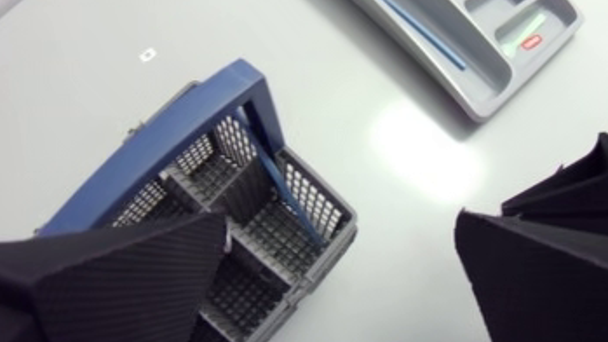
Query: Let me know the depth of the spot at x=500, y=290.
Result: Close to 87 millimetres.
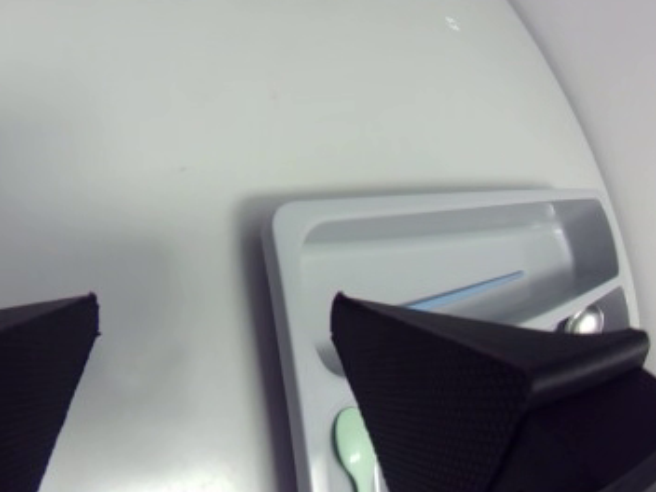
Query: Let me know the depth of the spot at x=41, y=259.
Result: Close to 154 millimetres.
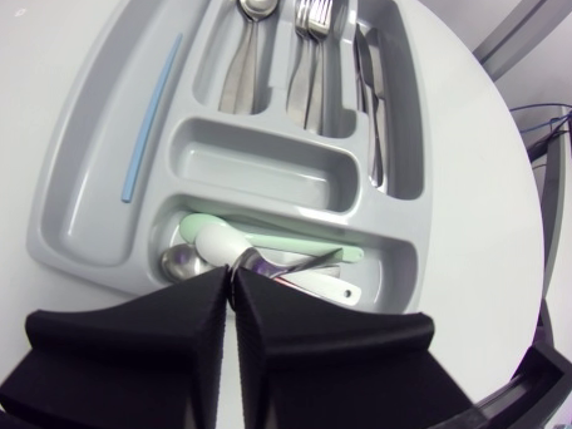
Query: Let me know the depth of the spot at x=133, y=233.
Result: Close to 182 millimetres.
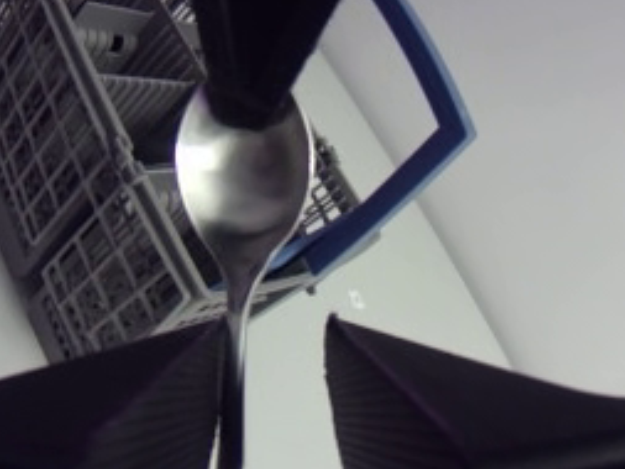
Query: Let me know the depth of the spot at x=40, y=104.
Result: Close to 221 millimetres.
